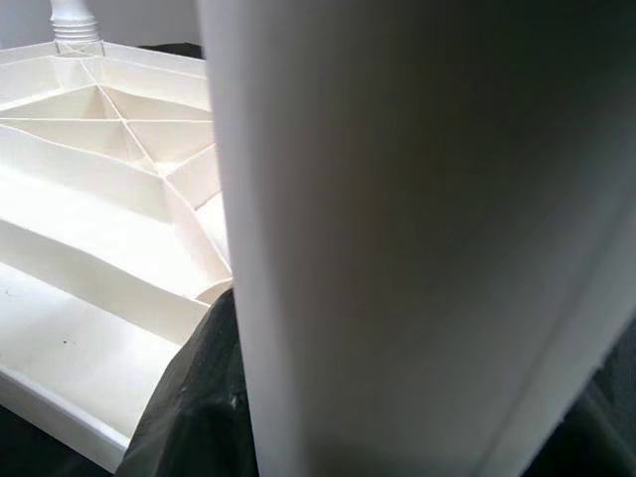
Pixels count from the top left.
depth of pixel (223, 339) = 6.4 cm
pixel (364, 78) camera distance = 4.2 cm
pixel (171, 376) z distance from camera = 6.2 cm
